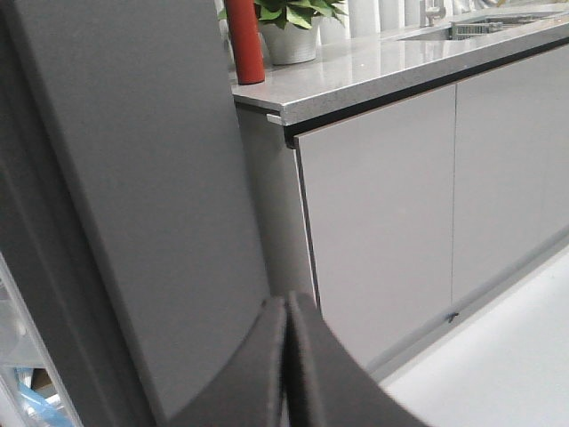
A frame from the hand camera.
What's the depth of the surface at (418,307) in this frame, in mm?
approx. 1262 mm
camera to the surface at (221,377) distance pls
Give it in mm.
approx. 75 mm
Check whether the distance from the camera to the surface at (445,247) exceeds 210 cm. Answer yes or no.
no
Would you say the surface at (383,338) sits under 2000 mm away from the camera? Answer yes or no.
yes
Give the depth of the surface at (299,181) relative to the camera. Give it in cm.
approx. 88.2 cm
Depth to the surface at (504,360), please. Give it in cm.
approx. 113.2 cm
